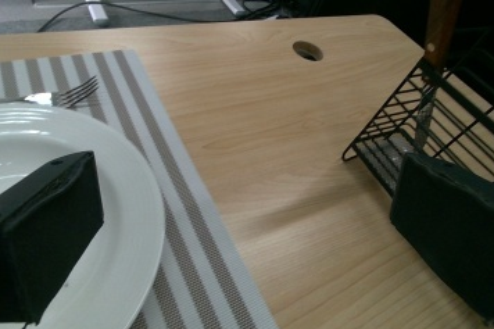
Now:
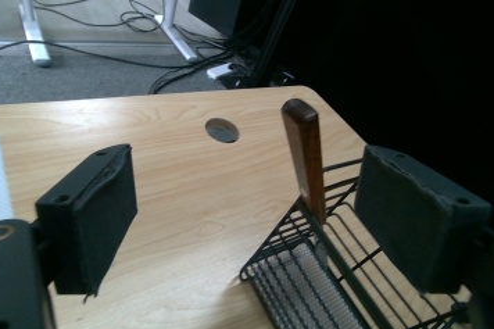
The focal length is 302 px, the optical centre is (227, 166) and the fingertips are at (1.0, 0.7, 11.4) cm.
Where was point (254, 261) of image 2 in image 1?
[357, 142]
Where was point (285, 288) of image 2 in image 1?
[384, 164]
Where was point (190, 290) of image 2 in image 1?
[305, 164]
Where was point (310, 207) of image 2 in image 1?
[433, 61]
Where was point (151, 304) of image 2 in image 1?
[277, 170]
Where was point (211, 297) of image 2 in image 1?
[322, 170]
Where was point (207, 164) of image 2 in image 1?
[300, 77]
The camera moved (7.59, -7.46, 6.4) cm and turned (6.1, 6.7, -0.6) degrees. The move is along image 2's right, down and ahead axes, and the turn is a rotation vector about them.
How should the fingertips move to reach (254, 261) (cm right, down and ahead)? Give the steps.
In image 1: (357, 142)
Lens distortion: small
Without the rotation = (357, 142) rotated by (-6.1, -6.7, 0.6) degrees = (317, 176)
Disparity in y = 176 - 261 = -85 px
Pixels from centre = 176 - 166 = 10 px
Depth = (focal length × move down - pixels from centre × move ahead) / disparity = (302 × (-7.46) - 10 × 6.4) / (-85) = (-2252.92 - 64) / (-85) = -2316.92 / (-85) = 27.3 cm
Right of the camera = (x - centre x) × depth / focal length = (254 - 227) × 27.3 / 302 = 2.4 cm
Down from the camera = (y - centre y) × depth / focal length = (261 - 166) × 27.3 / 302 = 8.6 cm
From the fingertips = (right, down, depth) - fingertips = (2.4, 8.6, 27.3) - (1.0, 0.7, 11.4) = (1.4, 7.9, 15.9) cm
Would closing now pinch that exact spot? no
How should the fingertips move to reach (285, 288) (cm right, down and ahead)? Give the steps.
In image 1: (384, 164)
Lens distortion: small
Without the rotation = (384, 164) rotated by (-6.1, -6.7, 0.6) degrees = (342, 197)
Disparity in y = 197 - 288 = -91 px
Pixels from centre = 197 - 166 = 31 px
Depth = (focal length × move down - pixels from centre × move ahead) / disparity = (302 × (-7.46) - 31 × 6.4) / (-91) = (-2252.92 - 198.4) / (-91) = -2451.32 / (-91) = 26.9 cm
Right of the camera = (x - centre x) × depth / focal length = (285 - 227) × 26.9 / 302 = 5.2 cm
Down from the camera = (y - centre y) × depth / focal length = (288 - 166) × 26.9 / 302 = 10.9 cm
From the fingertips = (right, down, depth) - fingertips = (5.2, 10.9, 26.9) - (1.0, 0.7, 11.4) = (4.2, 10.2, 15.5) cm
Would closing now pinch that exact spot? no
